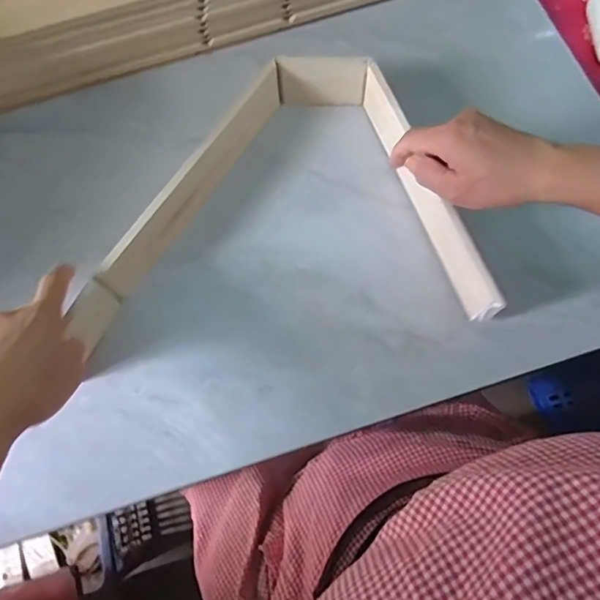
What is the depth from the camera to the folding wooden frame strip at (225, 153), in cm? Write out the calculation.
Opposite edges: (66, 327), (498, 287)
Physical size parallel to the image plane ≈ 41.5 cm
Size in pixels = √((498 − 66)² + (327 − 287)²) = 434 px
Focal length ≈ 470 px
Depth = focal length × physical size ÷ size in pixels = 470 × 41.5 ÷ 434 = 44.9 cm
